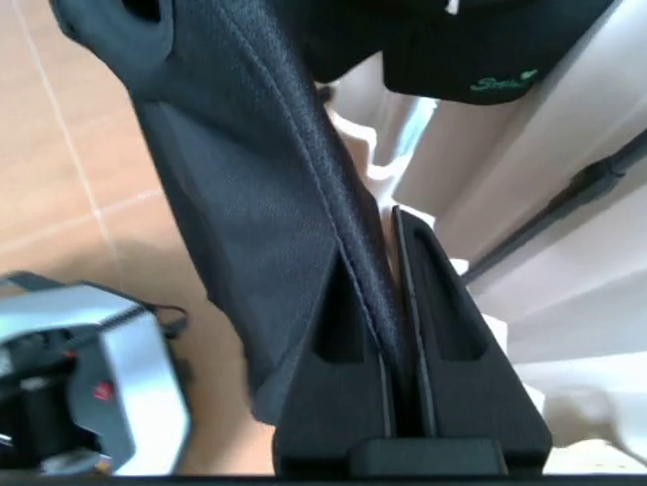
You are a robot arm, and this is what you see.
* **farther item, pixel [538, 124] vs pixel [131, 185]:** Pixel [131, 185]
* **pixel [58, 213] z distance from camera:** 46.1 inches
* **pixel [58, 213] distance from pixel [131, 185]:** 7.6 inches
* **depth to pixel [471, 101]:** 26.9 inches
* **deeper of pixel [66, 110] and pixel [198, 428]:** Pixel [66, 110]
